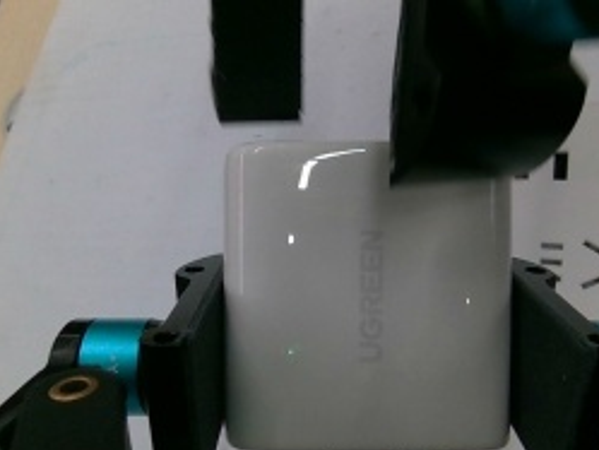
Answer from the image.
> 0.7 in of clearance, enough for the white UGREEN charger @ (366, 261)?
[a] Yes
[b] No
b
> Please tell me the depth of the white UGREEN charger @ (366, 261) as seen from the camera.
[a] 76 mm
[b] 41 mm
a
